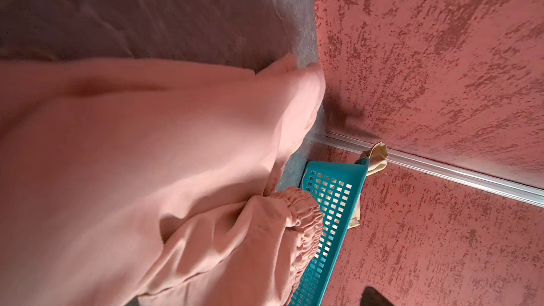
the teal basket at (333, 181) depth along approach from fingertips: 12.0 inches.
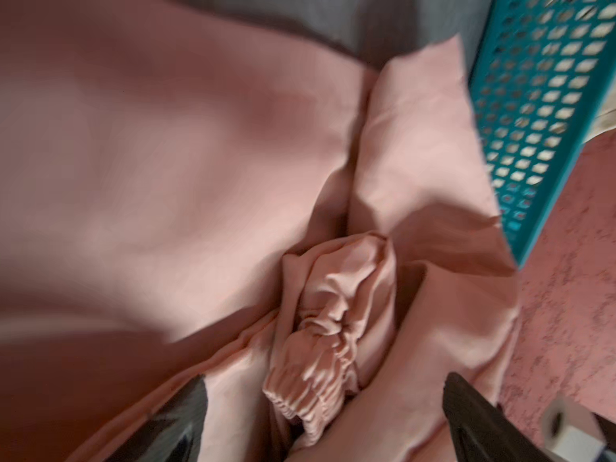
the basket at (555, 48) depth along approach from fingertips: 7.7 inches.
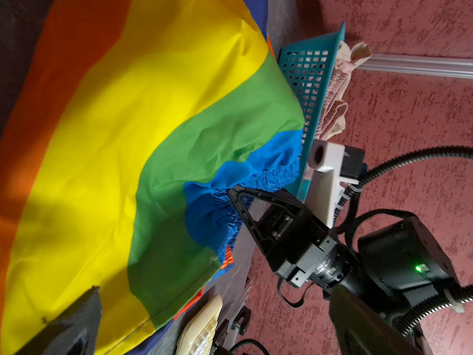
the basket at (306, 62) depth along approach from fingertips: 15.6 inches.
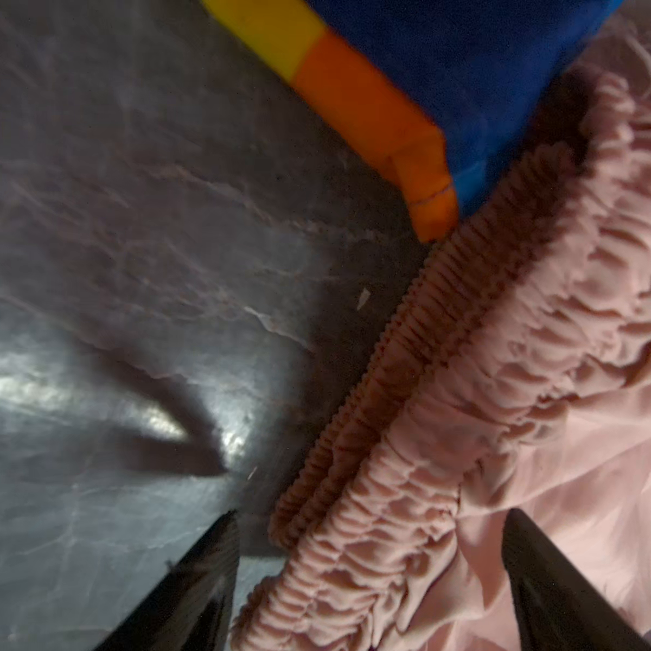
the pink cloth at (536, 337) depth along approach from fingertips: 0.4 inches.
